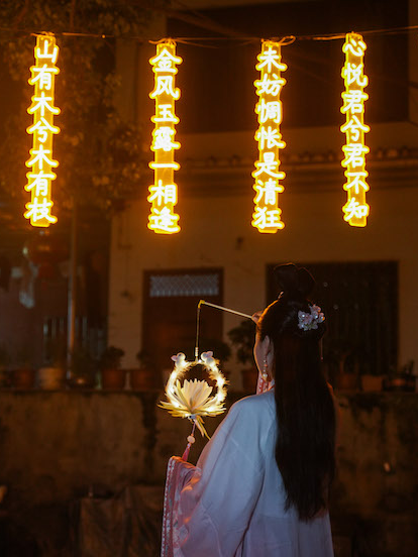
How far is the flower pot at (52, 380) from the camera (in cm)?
875.8
